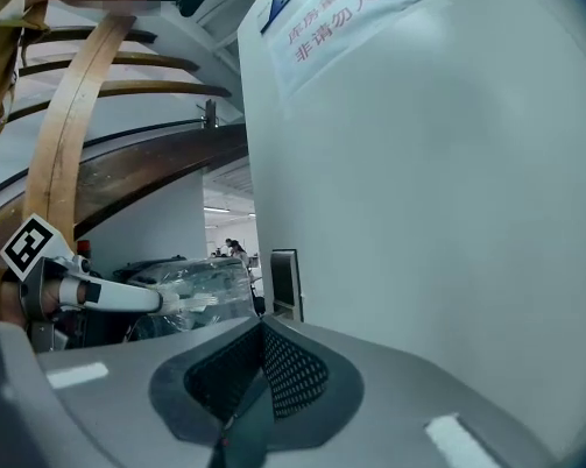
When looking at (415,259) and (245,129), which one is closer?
(415,259)

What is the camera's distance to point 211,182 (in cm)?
310.5

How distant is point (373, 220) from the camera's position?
204 mm

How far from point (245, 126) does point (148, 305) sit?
164.5 cm

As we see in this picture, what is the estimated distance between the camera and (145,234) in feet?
5.12

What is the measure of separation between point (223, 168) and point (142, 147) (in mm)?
2020

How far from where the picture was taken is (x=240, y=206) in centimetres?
386.9

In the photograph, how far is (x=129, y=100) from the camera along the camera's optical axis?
132.0cm

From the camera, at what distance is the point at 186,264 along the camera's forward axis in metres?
0.83

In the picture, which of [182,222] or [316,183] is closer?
[316,183]

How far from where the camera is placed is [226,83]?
97.9cm

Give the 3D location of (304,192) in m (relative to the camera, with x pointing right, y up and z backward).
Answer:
(0.020, 0.067, -0.285)

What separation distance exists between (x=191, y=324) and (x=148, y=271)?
403mm

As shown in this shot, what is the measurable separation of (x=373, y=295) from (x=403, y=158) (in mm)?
159

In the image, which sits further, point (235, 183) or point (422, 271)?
point (235, 183)

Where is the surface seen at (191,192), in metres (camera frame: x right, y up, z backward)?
(-1.441, 0.609, -2.234)

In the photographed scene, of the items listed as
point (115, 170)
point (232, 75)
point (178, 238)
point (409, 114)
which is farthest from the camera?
point (178, 238)

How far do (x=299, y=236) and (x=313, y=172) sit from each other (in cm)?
10.6

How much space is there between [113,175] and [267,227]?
2.190 feet

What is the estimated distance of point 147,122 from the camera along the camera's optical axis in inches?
62.92

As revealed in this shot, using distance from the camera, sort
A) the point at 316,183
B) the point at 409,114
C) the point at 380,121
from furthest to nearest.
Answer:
the point at 316,183
the point at 380,121
the point at 409,114

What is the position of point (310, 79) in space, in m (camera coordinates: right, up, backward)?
(0.039, 0.261, -0.247)

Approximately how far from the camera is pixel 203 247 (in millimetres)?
2311
